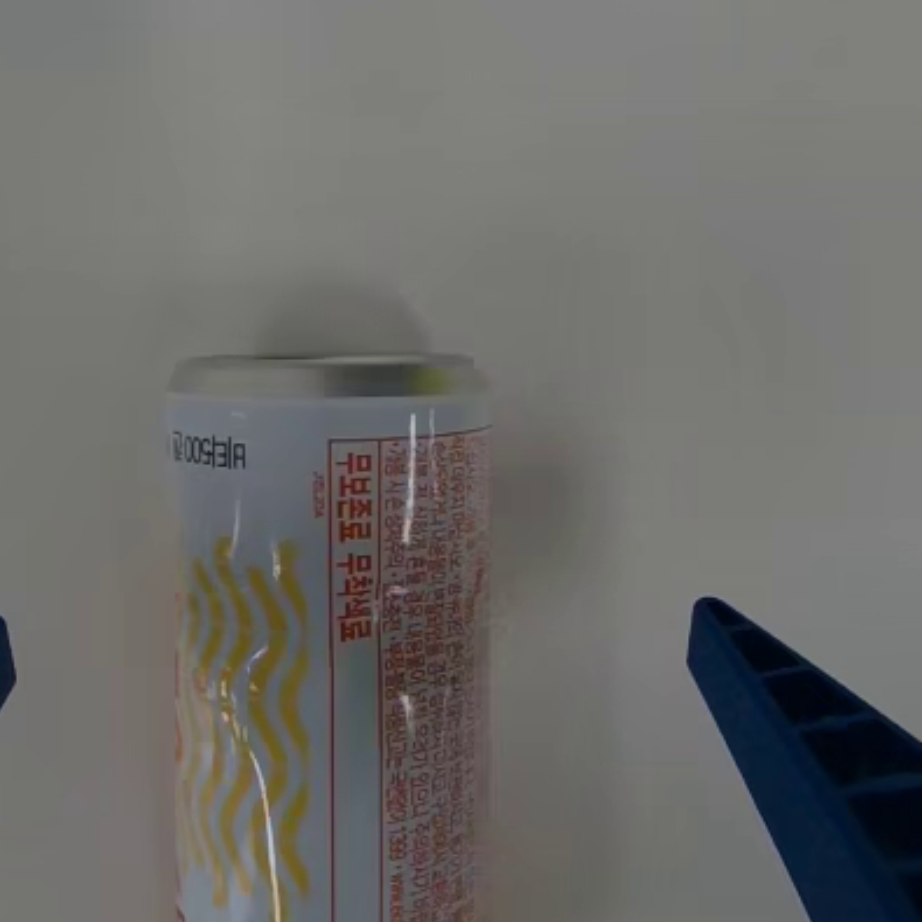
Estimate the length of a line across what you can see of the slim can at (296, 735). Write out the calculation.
Real span: about 4.6 cm
Endpoints: (178, 737), (484, 732)
Span in the image = sqrt((484 - 178)^2 + (737 - 732)^2) = 306 px
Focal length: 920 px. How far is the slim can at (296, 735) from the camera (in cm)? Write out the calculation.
Distance = focal length * real span / span in the image = 920 * 4.6 / 306 = 13.8 cm
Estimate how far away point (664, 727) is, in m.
0.182
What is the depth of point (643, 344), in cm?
17.9
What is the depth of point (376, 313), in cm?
17.5
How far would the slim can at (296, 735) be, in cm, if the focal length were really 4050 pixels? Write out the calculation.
Distance = focal length * real span / span in the image = 4050 * 4.6 / 306 = 60.9 cm
